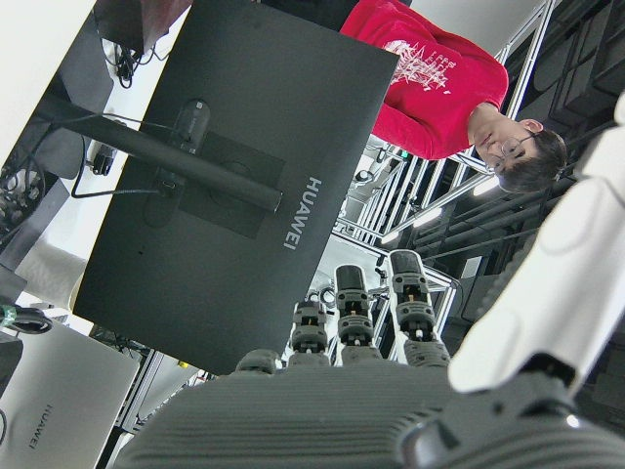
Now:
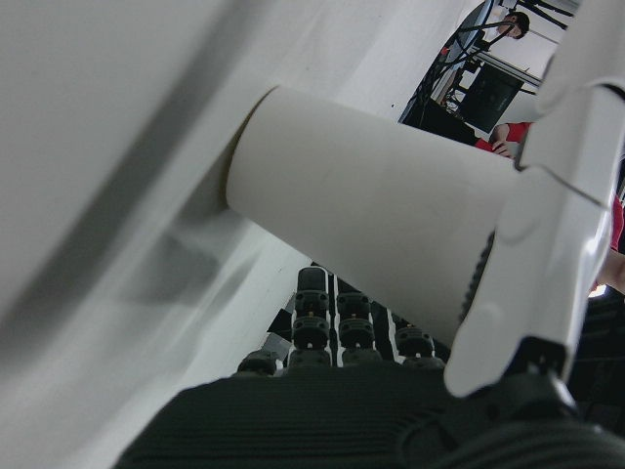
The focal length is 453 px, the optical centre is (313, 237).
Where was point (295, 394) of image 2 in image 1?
on the gripper
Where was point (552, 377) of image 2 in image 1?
on the gripper
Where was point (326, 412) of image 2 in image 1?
moved
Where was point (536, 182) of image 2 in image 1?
moved
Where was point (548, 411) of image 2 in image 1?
on the gripper
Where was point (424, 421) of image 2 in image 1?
on the gripper
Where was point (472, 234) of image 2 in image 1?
out of view
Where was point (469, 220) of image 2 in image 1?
out of view
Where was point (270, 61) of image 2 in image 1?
out of view
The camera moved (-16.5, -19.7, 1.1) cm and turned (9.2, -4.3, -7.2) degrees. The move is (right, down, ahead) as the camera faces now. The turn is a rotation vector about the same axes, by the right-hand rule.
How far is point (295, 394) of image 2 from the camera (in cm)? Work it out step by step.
In image 1: it moves with the camera, so can't triangulate
Depth by eye: about 9.1 cm
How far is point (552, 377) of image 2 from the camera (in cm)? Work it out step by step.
In image 1: it moves with the camera, so can't triangulate
Depth by eye: about 7.0 cm
